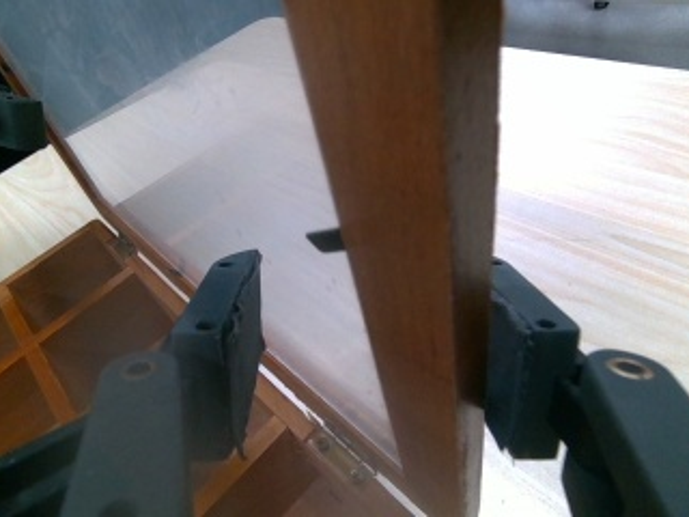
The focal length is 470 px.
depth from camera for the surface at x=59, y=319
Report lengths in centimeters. Approx. 22.4 centimeters
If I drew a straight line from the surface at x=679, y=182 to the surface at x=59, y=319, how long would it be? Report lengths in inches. Approx. 13.5 inches
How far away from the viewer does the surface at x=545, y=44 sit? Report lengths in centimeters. Approx. 182.3 centimeters
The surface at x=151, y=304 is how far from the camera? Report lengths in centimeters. Approx. 24.6 centimeters
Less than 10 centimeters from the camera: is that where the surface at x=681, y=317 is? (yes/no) No
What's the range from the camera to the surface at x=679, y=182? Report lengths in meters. Approx. 0.274 meters
